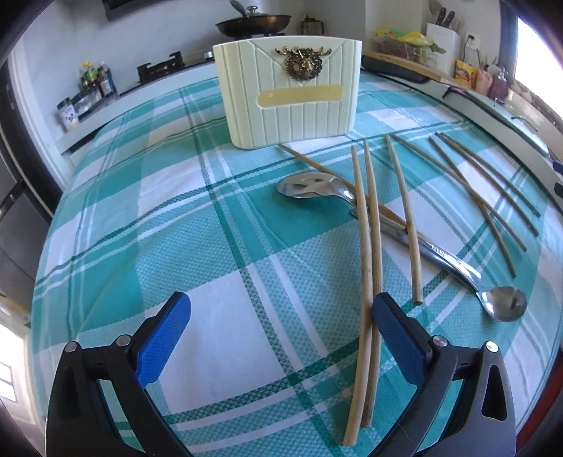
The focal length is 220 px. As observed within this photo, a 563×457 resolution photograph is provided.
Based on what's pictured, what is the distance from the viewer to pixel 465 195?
0.175 m

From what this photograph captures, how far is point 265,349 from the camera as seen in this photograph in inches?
4.36

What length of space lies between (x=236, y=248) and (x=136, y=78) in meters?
1.205

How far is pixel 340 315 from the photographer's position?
0.393ft

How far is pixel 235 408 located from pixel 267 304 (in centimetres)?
6.7

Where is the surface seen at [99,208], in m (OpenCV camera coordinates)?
(-0.222, -0.030, 0.198)

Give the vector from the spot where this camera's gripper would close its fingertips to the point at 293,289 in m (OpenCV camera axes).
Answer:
(0.009, 0.000, 0.002)

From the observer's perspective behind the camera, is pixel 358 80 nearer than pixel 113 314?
No

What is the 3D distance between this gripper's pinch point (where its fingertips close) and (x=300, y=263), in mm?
24

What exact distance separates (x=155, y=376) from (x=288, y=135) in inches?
9.58

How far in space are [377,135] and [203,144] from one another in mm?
229

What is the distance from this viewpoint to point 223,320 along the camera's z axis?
0.122 m

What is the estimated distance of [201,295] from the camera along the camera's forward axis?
13.3 cm

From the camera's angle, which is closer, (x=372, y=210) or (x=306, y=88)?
(x=372, y=210)

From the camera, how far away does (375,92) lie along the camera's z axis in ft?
1.238

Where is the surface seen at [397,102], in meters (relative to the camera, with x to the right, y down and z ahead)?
(0.244, -0.268, 0.341)

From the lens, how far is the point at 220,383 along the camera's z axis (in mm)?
98

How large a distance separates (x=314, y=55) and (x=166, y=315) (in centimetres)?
23.8

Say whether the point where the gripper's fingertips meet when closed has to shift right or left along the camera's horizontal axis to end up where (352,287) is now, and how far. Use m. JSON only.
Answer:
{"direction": "right", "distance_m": 0.047}

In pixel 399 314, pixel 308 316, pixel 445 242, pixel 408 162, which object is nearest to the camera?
pixel 399 314

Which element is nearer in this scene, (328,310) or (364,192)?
(328,310)

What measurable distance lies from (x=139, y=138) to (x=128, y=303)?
319 mm

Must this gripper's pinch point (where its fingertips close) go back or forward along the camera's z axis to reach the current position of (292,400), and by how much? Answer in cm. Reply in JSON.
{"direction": "back", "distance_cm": 3.9}

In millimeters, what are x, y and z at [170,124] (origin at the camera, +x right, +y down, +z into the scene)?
(-197, -197, 323)

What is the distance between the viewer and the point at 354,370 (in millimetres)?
99

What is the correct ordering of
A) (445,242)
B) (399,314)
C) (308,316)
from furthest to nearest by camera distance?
(445,242) → (308,316) → (399,314)

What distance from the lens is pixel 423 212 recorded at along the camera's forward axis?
0.537ft
